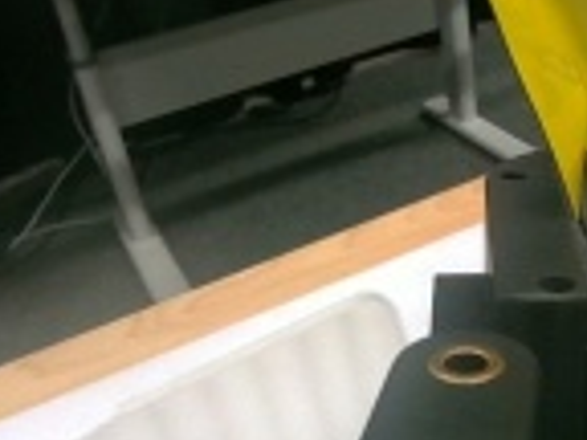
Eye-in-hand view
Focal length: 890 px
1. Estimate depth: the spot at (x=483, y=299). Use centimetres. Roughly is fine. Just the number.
9
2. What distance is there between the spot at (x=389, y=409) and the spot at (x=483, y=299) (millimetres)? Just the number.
22
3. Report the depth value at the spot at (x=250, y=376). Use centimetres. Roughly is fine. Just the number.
26
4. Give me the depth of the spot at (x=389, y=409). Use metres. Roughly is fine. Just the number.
0.07
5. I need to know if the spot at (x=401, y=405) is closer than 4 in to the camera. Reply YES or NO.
YES
